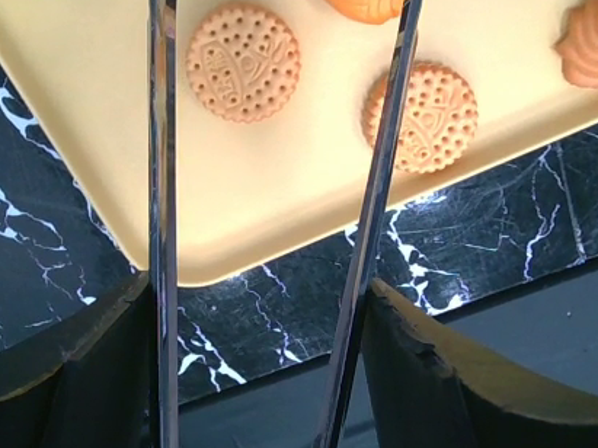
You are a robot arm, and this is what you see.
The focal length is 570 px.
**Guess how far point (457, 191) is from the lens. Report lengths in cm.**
About 27.8 cm

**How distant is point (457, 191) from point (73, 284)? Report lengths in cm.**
About 19.8 cm

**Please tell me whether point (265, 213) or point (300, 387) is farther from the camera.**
Point (300, 387)

